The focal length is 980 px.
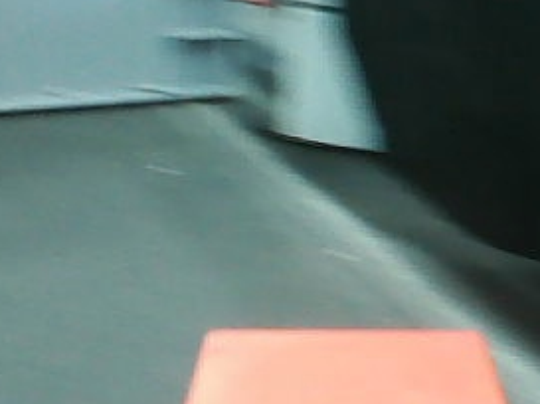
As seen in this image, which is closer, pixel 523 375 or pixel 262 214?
pixel 523 375

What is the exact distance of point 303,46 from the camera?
0.966 meters

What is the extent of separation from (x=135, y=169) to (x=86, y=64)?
169mm

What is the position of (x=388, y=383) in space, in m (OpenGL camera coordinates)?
(0.012, -0.018, -0.096)

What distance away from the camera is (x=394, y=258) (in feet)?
2.529

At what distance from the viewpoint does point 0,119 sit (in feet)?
3.290

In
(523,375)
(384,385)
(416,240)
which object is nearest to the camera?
(384,385)

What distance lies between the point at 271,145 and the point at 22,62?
0.832 ft

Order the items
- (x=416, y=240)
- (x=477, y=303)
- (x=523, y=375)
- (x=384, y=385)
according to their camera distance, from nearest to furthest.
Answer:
(x=384, y=385)
(x=523, y=375)
(x=477, y=303)
(x=416, y=240)

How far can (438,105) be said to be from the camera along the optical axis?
72.2 centimetres

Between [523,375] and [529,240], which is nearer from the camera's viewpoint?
[523,375]

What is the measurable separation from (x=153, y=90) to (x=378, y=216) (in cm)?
36.4

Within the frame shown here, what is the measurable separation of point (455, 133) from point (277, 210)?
195 mm

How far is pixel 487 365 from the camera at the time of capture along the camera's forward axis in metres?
0.102

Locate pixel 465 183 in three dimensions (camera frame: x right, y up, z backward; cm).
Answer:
(15.1, 1.5, -74.5)

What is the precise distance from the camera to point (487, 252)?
31.12 inches

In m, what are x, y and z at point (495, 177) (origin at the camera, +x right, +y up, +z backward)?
(0.160, 0.018, -0.687)

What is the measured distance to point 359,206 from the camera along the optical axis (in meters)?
0.865

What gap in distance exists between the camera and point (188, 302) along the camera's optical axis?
682 millimetres

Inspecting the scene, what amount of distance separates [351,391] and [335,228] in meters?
0.726

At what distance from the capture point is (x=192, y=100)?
111.1cm

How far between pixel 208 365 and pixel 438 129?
65.8cm
